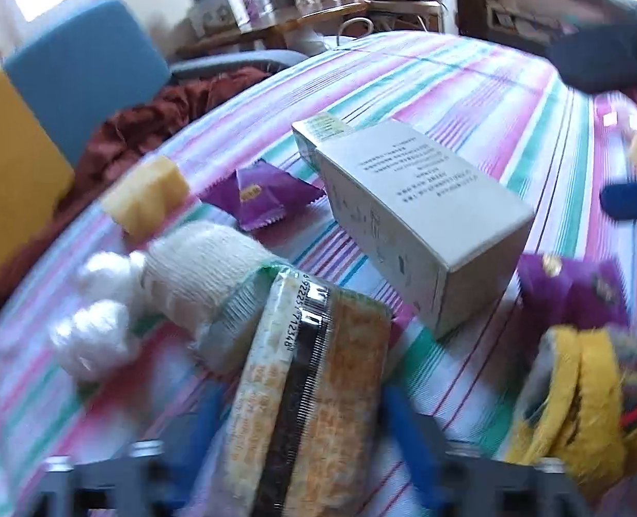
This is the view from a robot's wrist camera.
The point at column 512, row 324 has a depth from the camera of 0.118 metres.
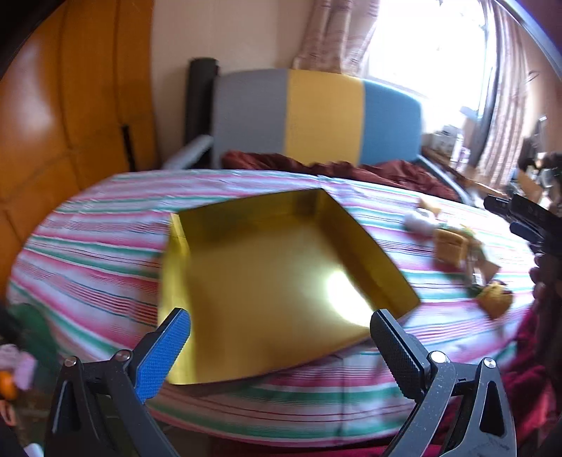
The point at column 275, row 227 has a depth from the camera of 0.375 metres.
